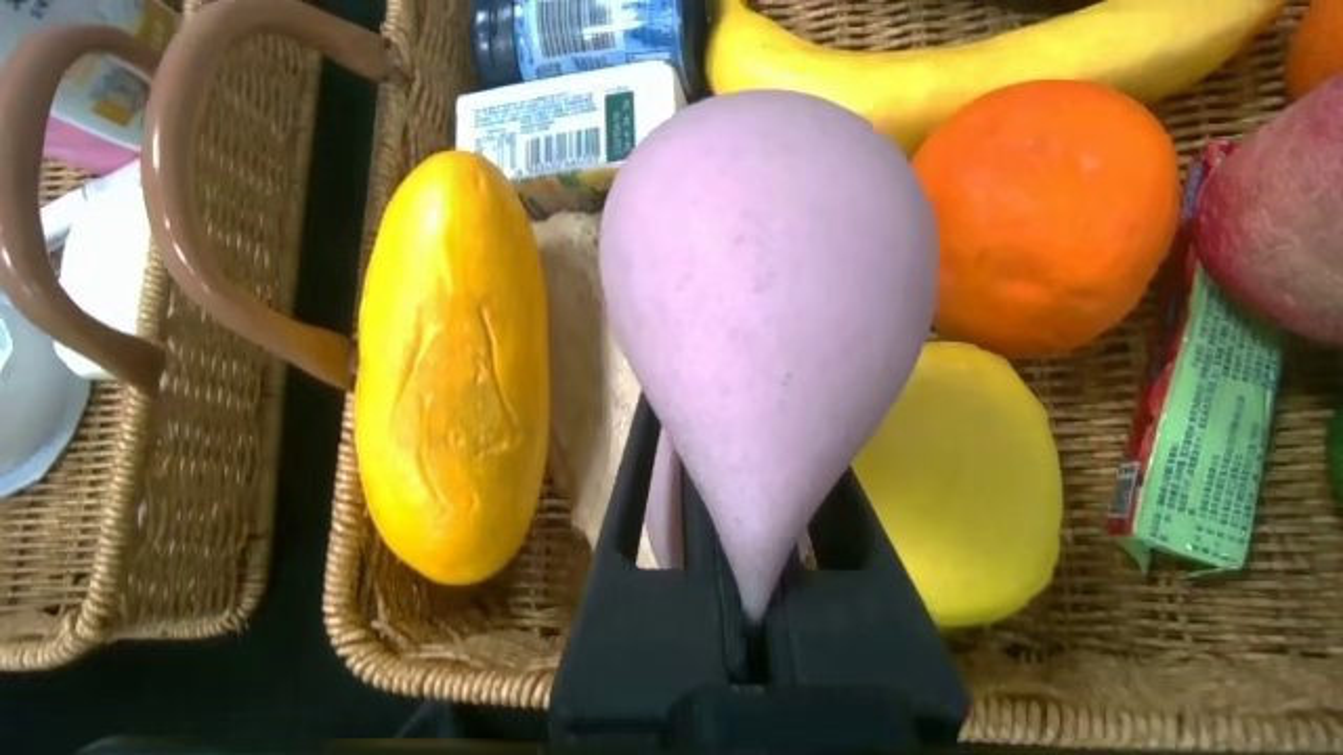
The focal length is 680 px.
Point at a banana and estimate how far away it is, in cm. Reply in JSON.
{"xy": [987, 61], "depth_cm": 20.6}
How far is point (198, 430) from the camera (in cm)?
25.1
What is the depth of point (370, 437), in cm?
17.7
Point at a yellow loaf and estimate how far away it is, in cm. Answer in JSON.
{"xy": [450, 389], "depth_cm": 17.3}
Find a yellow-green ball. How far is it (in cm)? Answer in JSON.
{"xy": [970, 487], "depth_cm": 17.0}
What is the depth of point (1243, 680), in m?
0.180
